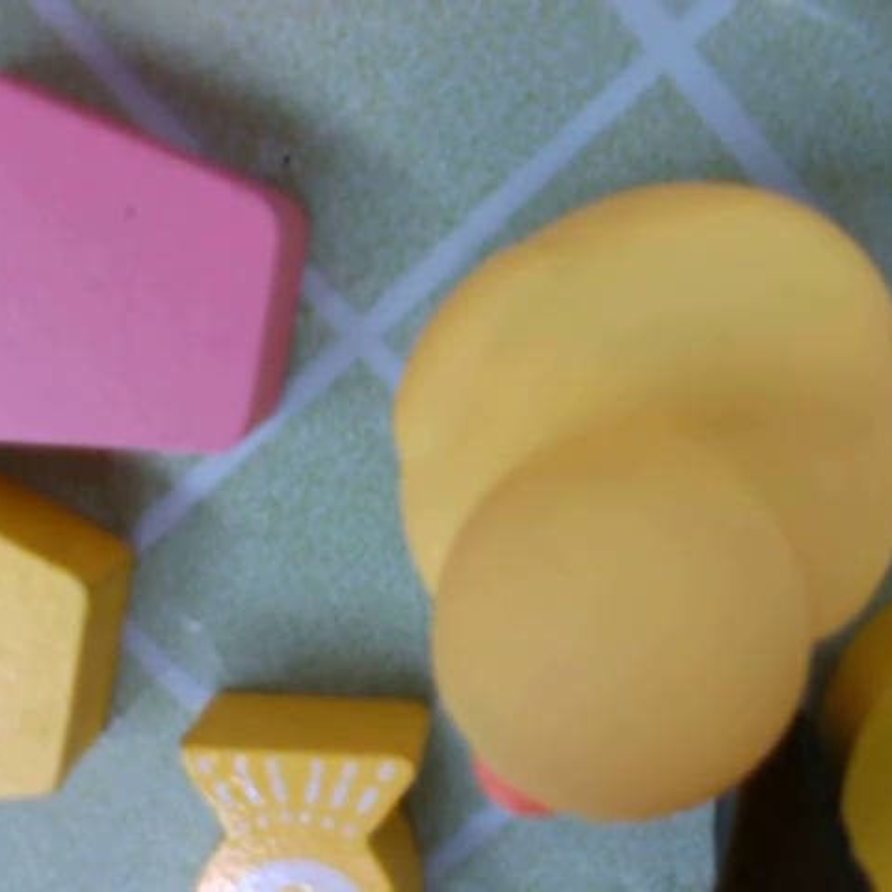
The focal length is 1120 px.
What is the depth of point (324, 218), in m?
0.11
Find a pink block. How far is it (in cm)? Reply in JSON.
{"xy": [116, 277], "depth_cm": 10.0}
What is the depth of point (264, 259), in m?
0.10
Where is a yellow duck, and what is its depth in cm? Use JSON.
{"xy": [658, 437], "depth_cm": 8.7}
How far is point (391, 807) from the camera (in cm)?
12.3
